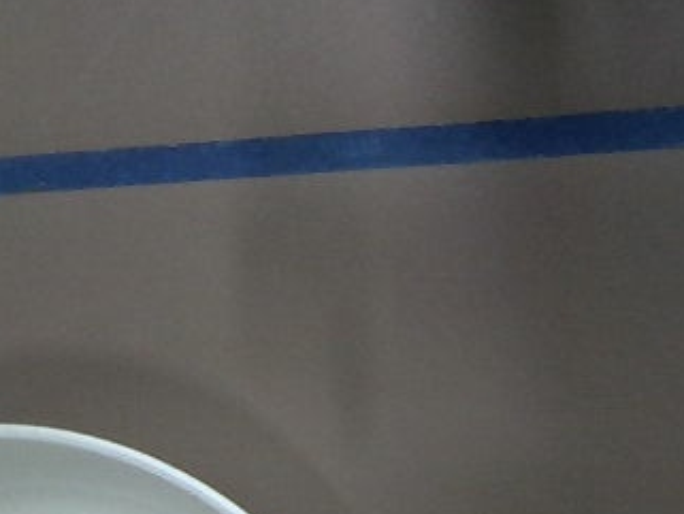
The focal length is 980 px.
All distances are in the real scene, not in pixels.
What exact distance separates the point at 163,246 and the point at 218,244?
0.015m

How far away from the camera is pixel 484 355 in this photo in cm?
24.7

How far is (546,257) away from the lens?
24.3 centimetres

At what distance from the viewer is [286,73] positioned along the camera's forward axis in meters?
0.260

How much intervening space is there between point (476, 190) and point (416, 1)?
51mm

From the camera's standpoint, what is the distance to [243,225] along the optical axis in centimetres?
26.3

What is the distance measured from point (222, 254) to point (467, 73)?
0.261 ft

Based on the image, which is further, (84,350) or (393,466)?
(84,350)

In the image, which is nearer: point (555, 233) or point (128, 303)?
point (555, 233)

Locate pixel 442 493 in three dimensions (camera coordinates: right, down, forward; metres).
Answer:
(0.026, 0.060, 0.250)

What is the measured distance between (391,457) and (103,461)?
7.2 centimetres

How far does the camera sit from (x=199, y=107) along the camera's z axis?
266mm

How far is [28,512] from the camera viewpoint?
269mm

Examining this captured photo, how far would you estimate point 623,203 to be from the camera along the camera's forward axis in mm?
238

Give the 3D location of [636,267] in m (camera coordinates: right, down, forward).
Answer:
(0.073, 0.003, 0.238)

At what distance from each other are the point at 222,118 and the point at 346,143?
3.4cm

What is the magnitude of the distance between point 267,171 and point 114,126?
0.044 metres

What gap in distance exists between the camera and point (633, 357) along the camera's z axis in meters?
0.238

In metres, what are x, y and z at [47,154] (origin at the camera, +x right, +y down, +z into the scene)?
(-0.079, -0.028, 0.276)

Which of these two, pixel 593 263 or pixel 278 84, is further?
pixel 278 84

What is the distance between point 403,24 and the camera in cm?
25.2
